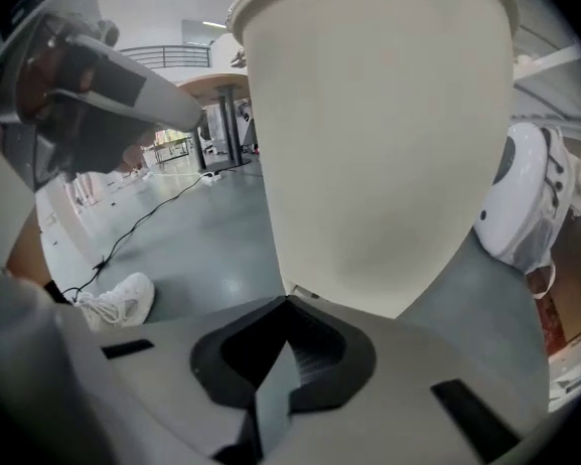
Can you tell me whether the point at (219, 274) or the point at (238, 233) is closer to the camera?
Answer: The point at (219, 274)
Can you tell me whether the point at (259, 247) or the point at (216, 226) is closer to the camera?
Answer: The point at (259, 247)
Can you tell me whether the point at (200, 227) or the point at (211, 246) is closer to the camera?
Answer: The point at (211, 246)
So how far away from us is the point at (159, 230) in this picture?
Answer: 46.0cm
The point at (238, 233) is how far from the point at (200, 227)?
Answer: 15.2cm
